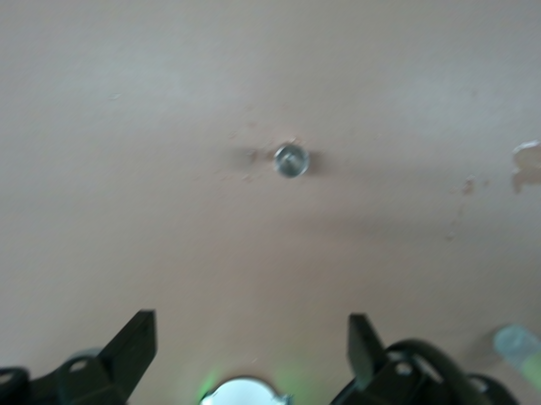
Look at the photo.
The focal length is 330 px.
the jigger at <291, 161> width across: 5 cm
